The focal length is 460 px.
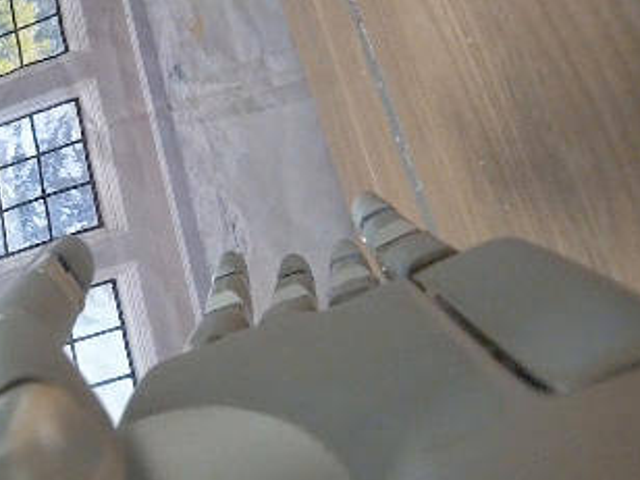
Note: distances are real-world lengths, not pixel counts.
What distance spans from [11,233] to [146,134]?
222 millimetres

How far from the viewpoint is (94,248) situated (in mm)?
553

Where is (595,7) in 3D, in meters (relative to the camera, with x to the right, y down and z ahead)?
(0.074, -0.061, 0.148)

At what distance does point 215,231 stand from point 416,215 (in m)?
0.31

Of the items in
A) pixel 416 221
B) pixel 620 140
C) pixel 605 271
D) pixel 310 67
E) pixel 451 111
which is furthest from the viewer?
pixel 310 67

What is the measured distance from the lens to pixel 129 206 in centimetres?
56.3

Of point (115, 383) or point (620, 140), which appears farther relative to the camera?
point (115, 383)

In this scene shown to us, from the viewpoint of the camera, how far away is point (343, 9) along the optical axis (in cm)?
36.1

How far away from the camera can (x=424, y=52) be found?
0.837 ft

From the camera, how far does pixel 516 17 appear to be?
0.590ft

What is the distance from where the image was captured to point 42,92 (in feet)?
1.83

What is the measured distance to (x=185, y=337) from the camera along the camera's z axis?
1.852ft

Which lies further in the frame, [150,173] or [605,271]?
[150,173]

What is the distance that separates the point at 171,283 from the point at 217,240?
7.8cm

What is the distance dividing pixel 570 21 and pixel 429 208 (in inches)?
6.60

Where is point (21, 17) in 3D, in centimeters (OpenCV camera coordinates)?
(-42.2, -29.3, 56.4)

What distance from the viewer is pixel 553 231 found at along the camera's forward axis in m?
0.20

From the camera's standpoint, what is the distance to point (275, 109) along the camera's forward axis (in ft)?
1.98

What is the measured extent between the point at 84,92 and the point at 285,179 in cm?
29.6

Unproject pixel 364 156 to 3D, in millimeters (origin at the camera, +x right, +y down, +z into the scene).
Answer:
(37, -71, 442)

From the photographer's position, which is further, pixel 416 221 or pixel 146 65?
pixel 146 65

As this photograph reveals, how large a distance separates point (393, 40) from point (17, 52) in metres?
0.56

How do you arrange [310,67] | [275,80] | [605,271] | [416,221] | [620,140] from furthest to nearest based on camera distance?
[275,80] → [310,67] → [416,221] → [605,271] → [620,140]
